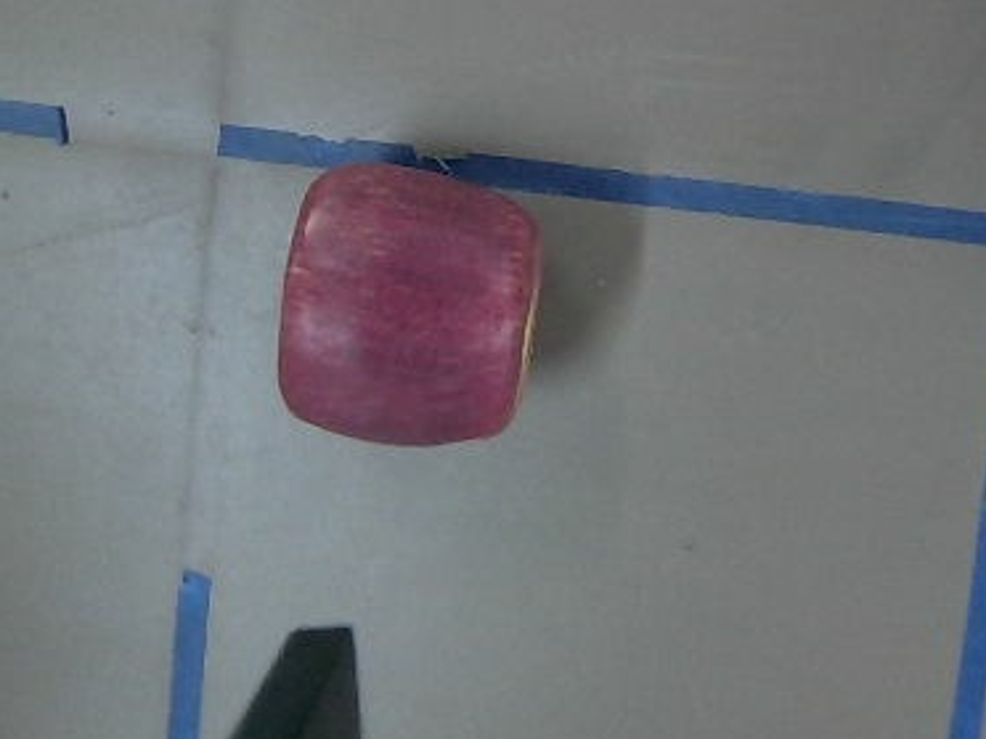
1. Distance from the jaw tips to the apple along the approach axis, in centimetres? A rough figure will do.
16 cm
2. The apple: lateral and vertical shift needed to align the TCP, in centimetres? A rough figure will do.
Left: 7 cm, up: 2 cm
